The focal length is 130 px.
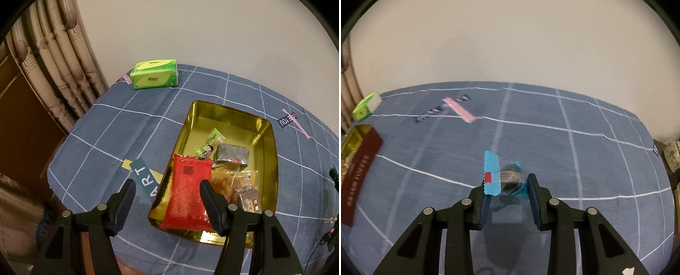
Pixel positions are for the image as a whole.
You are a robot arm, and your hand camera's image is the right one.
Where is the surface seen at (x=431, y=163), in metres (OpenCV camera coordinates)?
(-0.122, 0.031, 0.173)

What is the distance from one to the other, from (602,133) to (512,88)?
25.0 cm

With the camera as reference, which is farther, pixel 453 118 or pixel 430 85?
pixel 430 85

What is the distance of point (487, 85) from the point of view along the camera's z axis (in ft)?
1.11

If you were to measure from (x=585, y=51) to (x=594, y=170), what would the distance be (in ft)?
0.97

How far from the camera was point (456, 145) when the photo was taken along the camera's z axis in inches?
7.78

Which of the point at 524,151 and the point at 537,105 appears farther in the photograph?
the point at 537,105

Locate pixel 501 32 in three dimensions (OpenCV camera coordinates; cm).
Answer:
(-2.2, -28.1, 24.1)

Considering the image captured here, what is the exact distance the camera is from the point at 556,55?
0.861 feet

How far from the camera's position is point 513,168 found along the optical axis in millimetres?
108

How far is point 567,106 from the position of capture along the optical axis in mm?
285

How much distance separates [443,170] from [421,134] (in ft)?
0.34

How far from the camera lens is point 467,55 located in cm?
29.4

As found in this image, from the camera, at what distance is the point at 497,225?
127mm

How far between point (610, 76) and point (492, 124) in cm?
35.9

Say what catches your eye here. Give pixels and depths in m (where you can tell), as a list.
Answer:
- tin (354, 135)
- blue-wrapped round snack (510, 179): 0.098 m
- tissue pack (367, 106)

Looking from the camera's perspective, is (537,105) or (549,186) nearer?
(549,186)

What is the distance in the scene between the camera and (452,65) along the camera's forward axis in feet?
1.04
